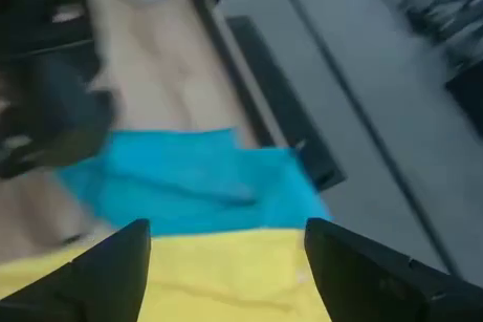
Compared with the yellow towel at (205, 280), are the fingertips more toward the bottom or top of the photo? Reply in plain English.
The fingertips are closer to the top edge than the yellow towel at (205, 280).

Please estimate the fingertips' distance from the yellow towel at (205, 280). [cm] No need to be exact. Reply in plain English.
The gap from the gripper tips to the yellow towel at (205, 280) is around 34 centimetres.

